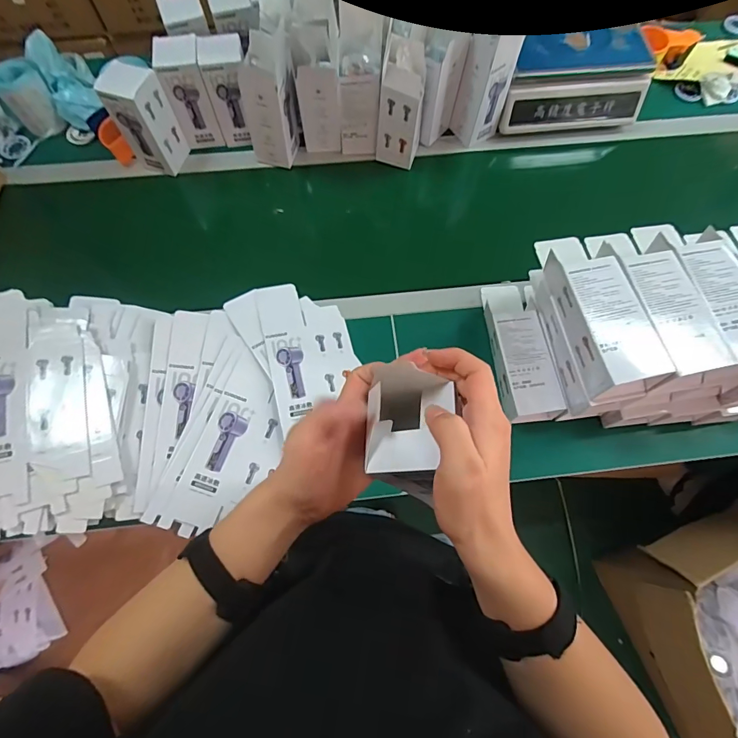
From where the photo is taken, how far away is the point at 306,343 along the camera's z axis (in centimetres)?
68.0

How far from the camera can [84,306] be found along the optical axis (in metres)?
0.646

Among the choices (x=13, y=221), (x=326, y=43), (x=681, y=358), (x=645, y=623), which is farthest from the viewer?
(x=645, y=623)

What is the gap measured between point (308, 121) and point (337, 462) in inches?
26.46

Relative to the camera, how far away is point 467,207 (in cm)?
96.5

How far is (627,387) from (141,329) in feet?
2.282

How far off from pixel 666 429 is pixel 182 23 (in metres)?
1.064

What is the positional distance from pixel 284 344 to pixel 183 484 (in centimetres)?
25.4

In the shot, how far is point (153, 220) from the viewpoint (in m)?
0.878

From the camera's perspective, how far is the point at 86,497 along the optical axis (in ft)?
1.771

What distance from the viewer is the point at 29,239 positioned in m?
0.786

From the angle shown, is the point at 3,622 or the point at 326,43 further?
the point at 3,622

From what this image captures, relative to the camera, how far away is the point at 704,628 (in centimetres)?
88.0

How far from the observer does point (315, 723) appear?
29.9 centimetres

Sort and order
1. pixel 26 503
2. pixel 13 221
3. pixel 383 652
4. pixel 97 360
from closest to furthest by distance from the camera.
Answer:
pixel 383 652, pixel 26 503, pixel 97 360, pixel 13 221

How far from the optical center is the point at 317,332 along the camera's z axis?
688 millimetres

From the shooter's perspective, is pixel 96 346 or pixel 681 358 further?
pixel 96 346

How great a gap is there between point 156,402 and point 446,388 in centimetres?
47.3

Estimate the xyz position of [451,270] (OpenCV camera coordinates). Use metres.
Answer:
(0.177, -0.211, 0.887)

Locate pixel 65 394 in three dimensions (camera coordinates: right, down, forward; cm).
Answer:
(-41.9, 3.5, 57.0)

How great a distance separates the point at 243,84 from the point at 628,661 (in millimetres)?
1701

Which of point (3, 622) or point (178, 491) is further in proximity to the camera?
point (3, 622)

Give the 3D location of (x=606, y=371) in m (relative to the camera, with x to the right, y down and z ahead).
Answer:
(0.272, 0.003, 0.473)
